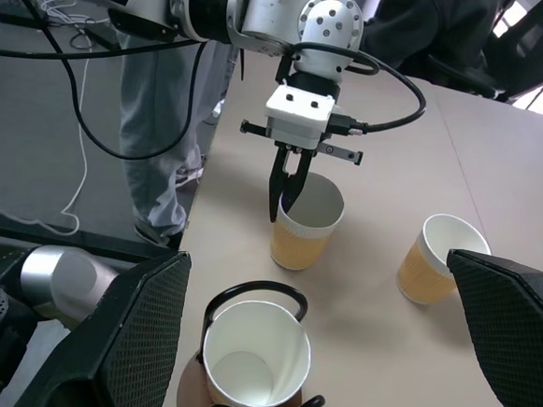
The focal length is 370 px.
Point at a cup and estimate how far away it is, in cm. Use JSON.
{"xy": [425, 279], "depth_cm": 38.2}
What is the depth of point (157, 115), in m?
0.895
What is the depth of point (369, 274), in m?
0.423
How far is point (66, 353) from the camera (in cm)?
6.0
